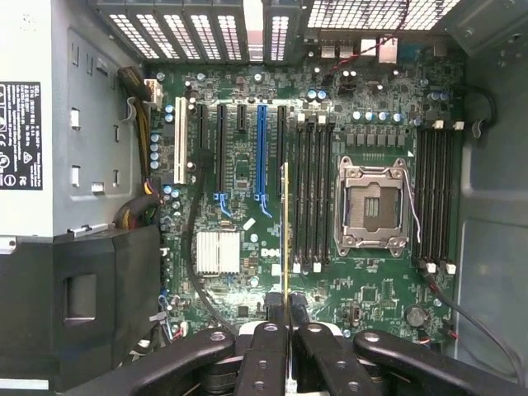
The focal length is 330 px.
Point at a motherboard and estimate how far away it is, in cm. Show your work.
Position in the image: (331, 197)
Endpoints: (306, 59), (306, 300)
Size in the image = 300 - 59 = 241 px
Actual size ≈ 24.9 cm
Distance from the camera = focal length · actual size / size in the image = 330 · 24.9 / 241 = 34.1 cm
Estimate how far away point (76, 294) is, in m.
0.210
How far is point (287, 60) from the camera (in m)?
0.320
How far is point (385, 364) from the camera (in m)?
0.094
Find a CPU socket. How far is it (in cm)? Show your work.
Position in the image: (371, 220)
Endpoints: (370, 247), (373, 167)
Size in the image = √((373 - 370)² + (247 - 167)²) = 80 px
Actual size ≈ 8.3 cm
Distance from the camera = focal length · actual size / size in the image = 330 · 8.3 / 80 = 34.2 cm
